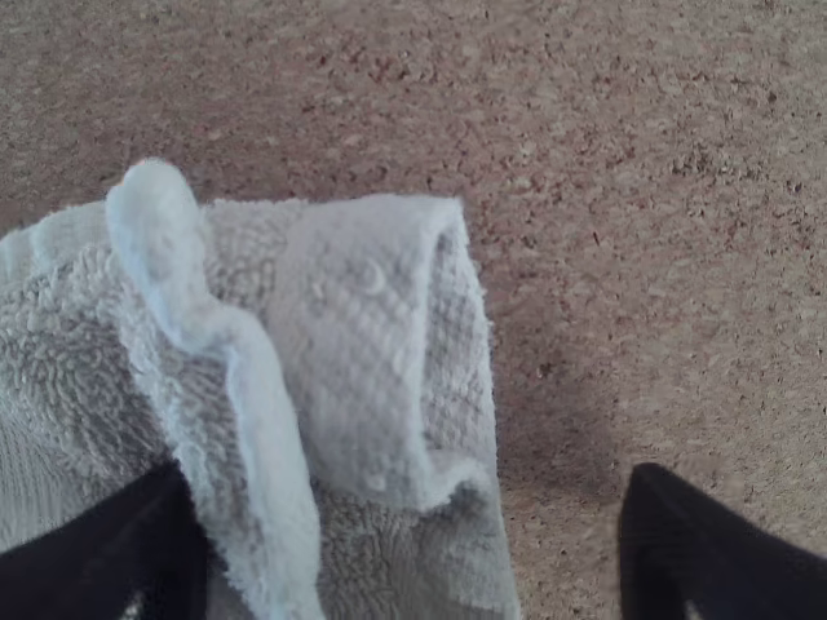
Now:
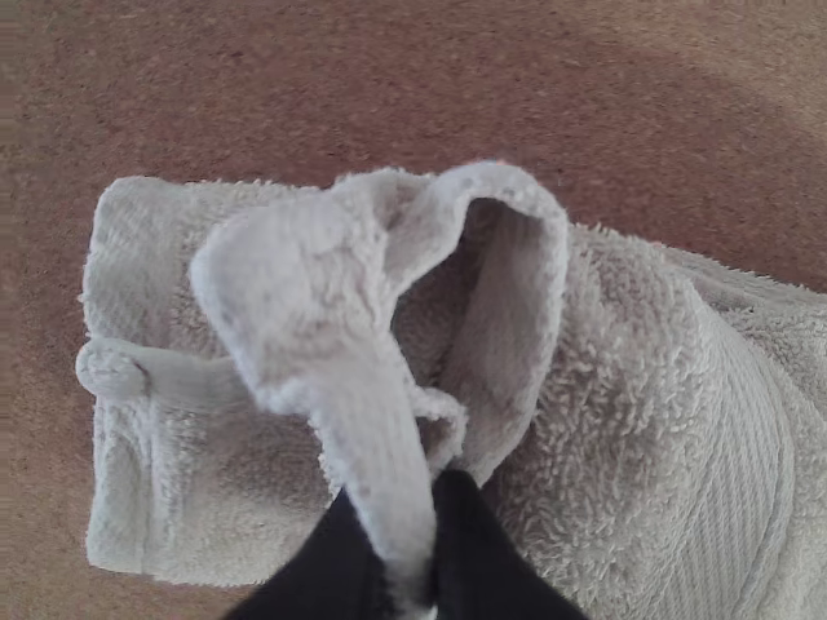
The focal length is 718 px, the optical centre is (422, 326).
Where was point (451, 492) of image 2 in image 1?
on the gripper
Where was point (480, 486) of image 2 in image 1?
moved
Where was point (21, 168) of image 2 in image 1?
out of view
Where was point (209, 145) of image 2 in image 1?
out of view
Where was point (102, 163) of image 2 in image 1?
out of view
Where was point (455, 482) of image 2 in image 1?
on the gripper
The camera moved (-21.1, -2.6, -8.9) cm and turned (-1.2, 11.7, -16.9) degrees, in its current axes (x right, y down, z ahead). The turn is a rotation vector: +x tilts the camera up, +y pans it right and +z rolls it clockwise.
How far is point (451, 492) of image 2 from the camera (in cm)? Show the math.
Same point in image 1: it moves with the camera, so can't triangulate
Estimated depth ~ 8.4 cm
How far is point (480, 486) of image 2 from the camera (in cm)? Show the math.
Same point in image 1: it moved, so can't triangulate
Estimated depth ~ 10.7 cm
